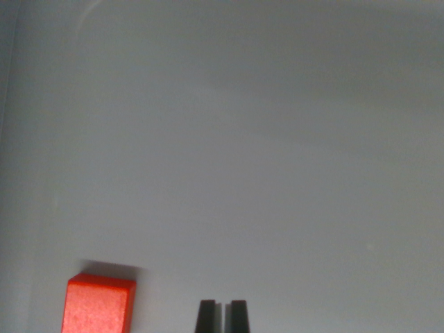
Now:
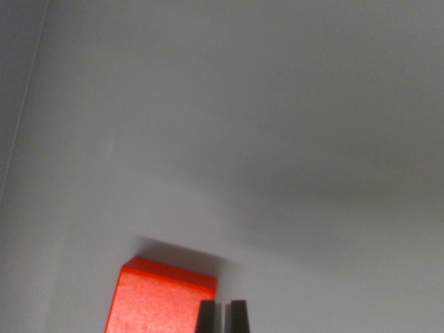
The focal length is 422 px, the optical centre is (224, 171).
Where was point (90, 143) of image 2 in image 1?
[42, 201]
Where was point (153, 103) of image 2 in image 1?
[80, 171]
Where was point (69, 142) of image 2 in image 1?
[28, 202]
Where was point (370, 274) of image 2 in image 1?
[233, 266]
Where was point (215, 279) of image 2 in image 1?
[134, 281]
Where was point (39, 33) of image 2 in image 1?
[1, 133]
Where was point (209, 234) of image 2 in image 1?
[127, 253]
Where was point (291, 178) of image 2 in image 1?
[176, 210]
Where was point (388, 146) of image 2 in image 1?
[235, 183]
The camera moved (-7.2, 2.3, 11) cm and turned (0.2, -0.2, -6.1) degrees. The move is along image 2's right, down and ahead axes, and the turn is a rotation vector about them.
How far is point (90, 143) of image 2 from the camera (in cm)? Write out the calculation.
Match in image 1: (42, 201)
Lens distortion: small
With the camera's turn undone = (42, 201) rotated by (-0.2, 0.2, 6.1) degrees = (41, 183)
Parallax in x = 41 - 90 = -49 px
Pixels from centre = 41 - 224 = -183 px
Depth = (focal length * move right - pixels from centre * move ahead) / parallax = (422 * (-7.2) - (-183) * 11) / (-49) = (-3038.4 - (-2013)) / (-49) = -1025.4 / (-49) = 20.9 cm
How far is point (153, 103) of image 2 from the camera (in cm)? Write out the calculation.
Match in image 1: (80, 171)
Lens distortion: small
With the camera's turn undone = (80, 171) rotated by (-0.2, 0.2, 6.1) degrees = (82, 157)
Parallax in x = 82 - 153 = -71 px
Pixels from centre = 82 - 224 = -142 px
Depth = (focal length * move right - pixels from centre * move ahead) / parallax = (422 * (-7.2) - (-142) * 11) / (-71) = (-3038.4 - (-1562)) / (-71) = -1476.4 / (-71) = 20.8 cm
